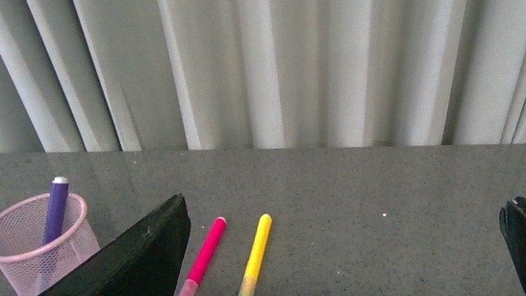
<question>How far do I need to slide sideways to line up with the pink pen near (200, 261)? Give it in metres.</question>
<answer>left: 0.131 m</answer>
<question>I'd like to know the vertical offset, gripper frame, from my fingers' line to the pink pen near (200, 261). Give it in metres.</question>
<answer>down: 0.285 m</answer>
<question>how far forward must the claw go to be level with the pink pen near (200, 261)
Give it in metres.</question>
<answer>approx. 0.219 m</answer>
